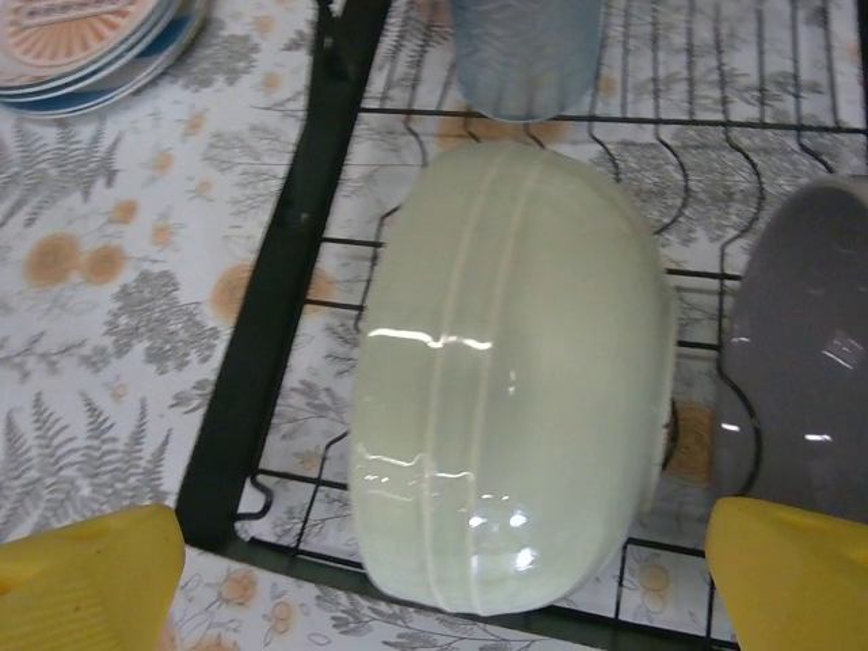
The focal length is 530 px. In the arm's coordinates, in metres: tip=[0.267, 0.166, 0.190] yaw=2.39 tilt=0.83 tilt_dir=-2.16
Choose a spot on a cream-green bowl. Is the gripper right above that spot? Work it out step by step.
Cream-green bowl: at (507, 380)
Where the gripper would land: (464, 528)
Gap right in the picture ≈ 0.012 m
Gap up in the picture ≈ 0.029 m
Picture right, in the arm's axes = (cos(yaw), sin(yaw)) = (cos(2.39), sin(2.39)) = (-0.731, 0.683)
Picture up, in the arm's axes = (-sin(yaw), cos(yaw)) = (-0.683, -0.731)
Move = gap right × picture right + gap up × picture up = 0.012 × (-0.731, 0.683) + 0.029 × (-0.683, -0.731) = (-0.029, -0.013) m
Goal = tip + move = (0.267, 0.166) + (-0.029, -0.013) = (0.238, 0.153) m
Distance to move = √((-0.029)² + (-0.013)²) = 0.032 m
Lined up (within 0.02 m)? 0.032 ≥ 0.02, so no
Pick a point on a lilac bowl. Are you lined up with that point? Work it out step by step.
Lilac bowl: at (807, 351)
Where the gripper would land: (464, 528)
Gap right in the picture ≈ 0.127 m
Gap up in the picture ≈ 0.064 m
Picture right, in the arm's axes = (cos(yaw), sin(yaw)) = (cos(2.39), sin(2.39)) = (-0.731, 0.683)
Picture up, in the arm's axes = (-sin(yaw), cos(yaw)) = (-0.683, -0.731)
Move = gap right × picture right + gap up × picture up = 0.127 × (-0.731, 0.683) + 0.064 × (-0.683, -0.731) = (-0.137, 0.040) m
Goal = tip + move = (0.267, 0.166) + (-0.137, 0.040) = (0.130, 0.206) m
Distance to move = √((-0.137)² + 0.040²) = 0.143 m
Lined up (within 0.02 m)? 0.143 ≥ 0.02, so no
